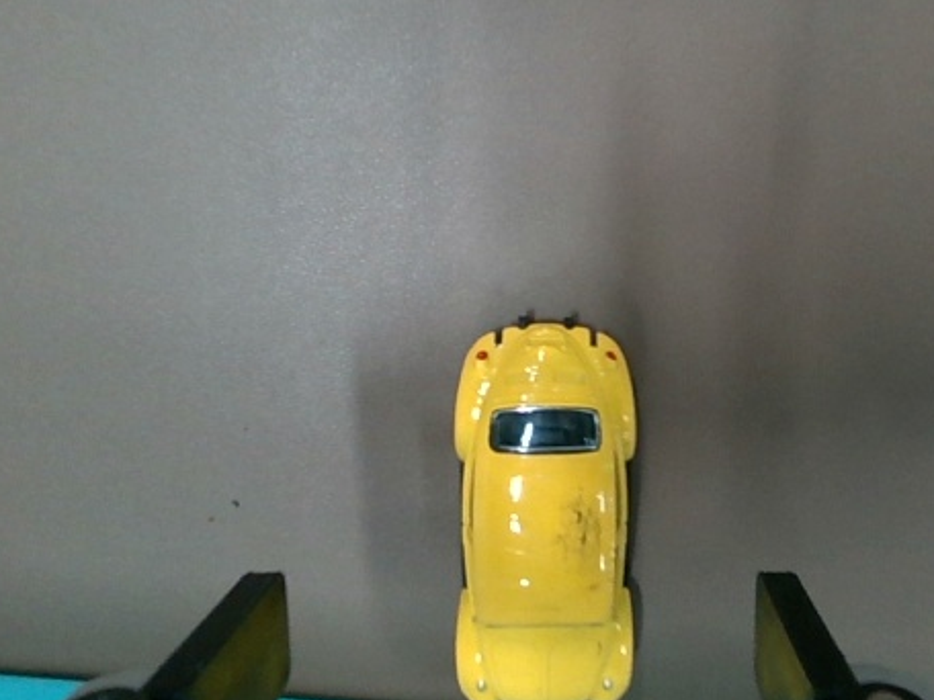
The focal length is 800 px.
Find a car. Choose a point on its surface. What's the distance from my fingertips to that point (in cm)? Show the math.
Where the fingertips would meet: pixel (523, 587), depth ≈ 16.4 cm
Car: pixel (547, 400), depth ≈ 18.9 cm
Ahead = object depth - fingertip depth = 18.9 - 16.4 = 2.5 cm
Right of the fingertips ≈ 0.4 cm
Down from the fingertips ≈ -3.5 cm
Straight-line distance = √(ahead² + right² + down²) = √(2.5² + 0.4² + (-3.5)²) = 4.3 cm
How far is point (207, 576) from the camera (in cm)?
21.9
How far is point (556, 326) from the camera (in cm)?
20.4
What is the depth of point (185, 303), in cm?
20.7
